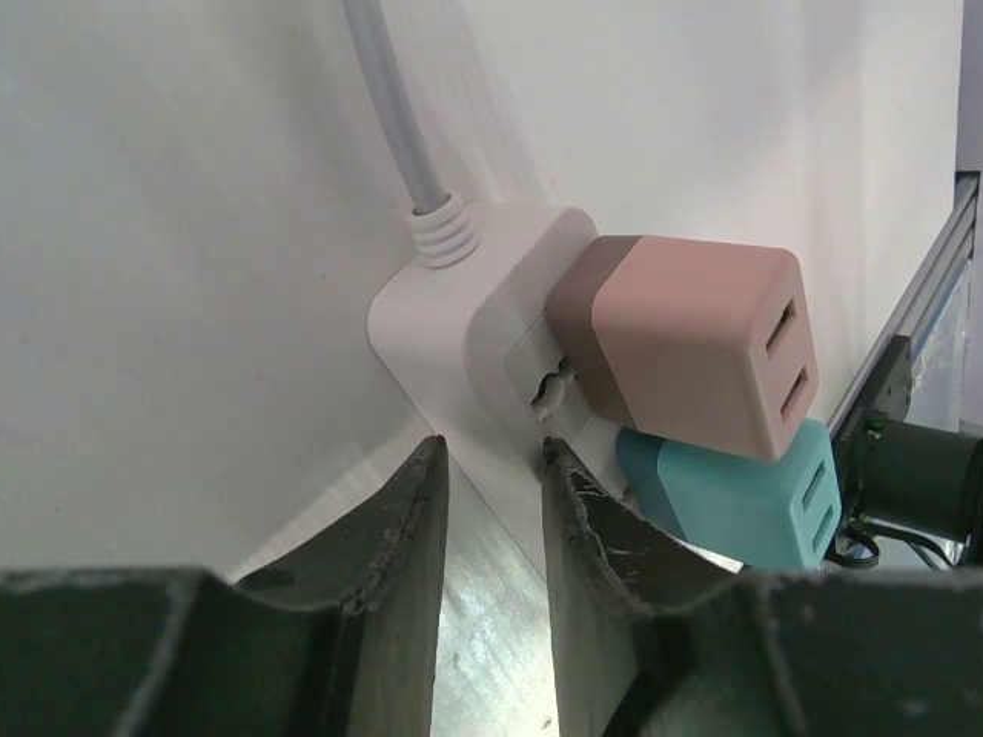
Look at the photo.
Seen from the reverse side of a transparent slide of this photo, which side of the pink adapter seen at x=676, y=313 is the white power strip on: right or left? right
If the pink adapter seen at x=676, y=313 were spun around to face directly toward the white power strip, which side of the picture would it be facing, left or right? left
